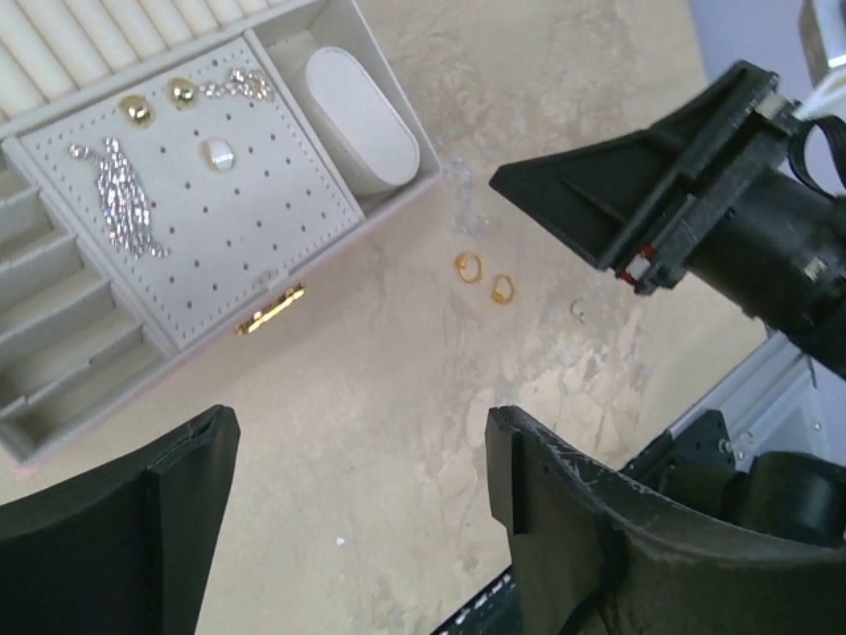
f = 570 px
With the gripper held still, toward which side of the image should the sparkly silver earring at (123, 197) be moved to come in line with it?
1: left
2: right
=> 2
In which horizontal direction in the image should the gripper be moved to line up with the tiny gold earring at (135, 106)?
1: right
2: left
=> 2
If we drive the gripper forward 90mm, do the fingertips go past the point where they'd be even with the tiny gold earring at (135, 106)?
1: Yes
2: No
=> 2
